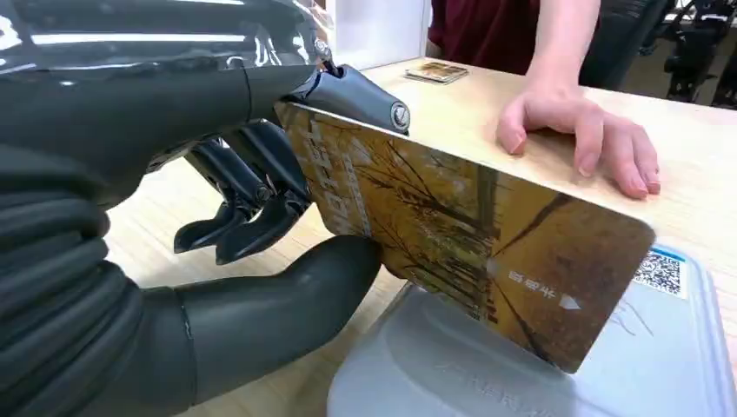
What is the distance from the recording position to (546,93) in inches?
12.65

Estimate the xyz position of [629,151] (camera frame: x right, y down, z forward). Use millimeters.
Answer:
(177, -41, 256)

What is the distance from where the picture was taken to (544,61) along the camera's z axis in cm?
36.5

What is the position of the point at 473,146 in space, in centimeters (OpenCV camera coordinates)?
(7.9, -5.2, 30.1)

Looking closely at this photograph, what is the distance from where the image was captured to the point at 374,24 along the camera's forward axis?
0.476m

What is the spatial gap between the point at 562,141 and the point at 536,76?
73 mm

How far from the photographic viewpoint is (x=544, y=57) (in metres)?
0.368

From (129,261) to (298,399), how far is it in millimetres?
113

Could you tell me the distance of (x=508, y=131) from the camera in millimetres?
295

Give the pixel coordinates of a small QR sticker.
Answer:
[658,271]

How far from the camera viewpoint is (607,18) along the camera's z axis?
63.9 centimetres

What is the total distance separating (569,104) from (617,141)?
0.047 m

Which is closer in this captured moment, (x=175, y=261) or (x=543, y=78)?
(x=175, y=261)

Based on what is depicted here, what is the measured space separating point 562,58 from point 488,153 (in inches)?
6.34

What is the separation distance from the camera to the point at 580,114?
0.273 m

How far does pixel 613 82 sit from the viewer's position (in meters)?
0.695

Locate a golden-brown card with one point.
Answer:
[461, 239]
